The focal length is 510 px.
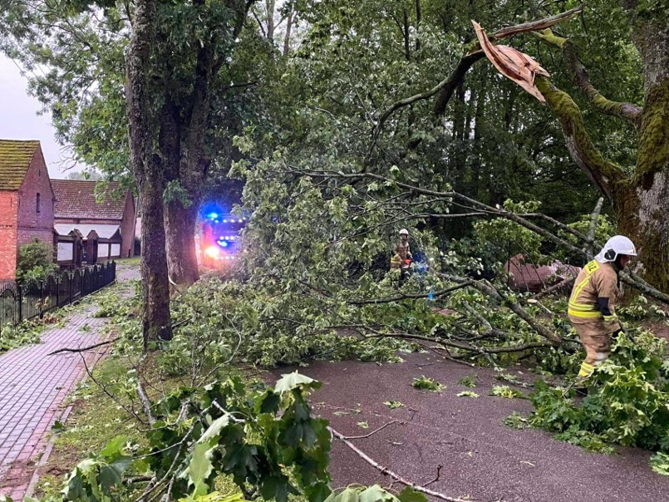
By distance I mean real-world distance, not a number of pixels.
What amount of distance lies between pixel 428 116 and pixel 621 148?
952cm

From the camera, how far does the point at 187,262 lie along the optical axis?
1381 centimetres

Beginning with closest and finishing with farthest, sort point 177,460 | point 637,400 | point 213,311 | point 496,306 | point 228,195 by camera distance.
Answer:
point 177,460
point 637,400
point 213,311
point 496,306
point 228,195

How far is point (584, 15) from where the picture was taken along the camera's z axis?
12447 millimetres

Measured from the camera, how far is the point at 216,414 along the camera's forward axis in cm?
247

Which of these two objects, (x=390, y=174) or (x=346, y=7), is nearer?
(x=390, y=174)

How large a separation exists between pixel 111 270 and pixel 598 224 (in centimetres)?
2048

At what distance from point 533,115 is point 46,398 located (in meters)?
19.6

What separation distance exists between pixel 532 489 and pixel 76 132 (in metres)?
17.2

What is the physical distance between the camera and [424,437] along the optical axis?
4661mm

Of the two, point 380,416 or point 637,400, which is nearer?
point 637,400

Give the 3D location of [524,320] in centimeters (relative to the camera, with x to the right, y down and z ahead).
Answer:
(266, 97, 714)

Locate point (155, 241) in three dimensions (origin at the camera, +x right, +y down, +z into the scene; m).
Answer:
(-2.67, -0.14, 7.73)

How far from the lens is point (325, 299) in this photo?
24.4 feet

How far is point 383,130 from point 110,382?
8583mm

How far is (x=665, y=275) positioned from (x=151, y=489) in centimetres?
901

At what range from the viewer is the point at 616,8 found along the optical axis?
31.1 ft

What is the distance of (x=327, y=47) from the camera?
46.2 feet

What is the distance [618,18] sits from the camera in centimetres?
879

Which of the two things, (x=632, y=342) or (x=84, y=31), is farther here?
(x=84, y=31)

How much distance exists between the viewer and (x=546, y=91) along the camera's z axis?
10184mm

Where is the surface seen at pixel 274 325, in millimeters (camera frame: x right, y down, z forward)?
(-859, 1070, 7415)

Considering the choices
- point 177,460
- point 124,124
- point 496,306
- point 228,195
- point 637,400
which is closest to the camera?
point 177,460
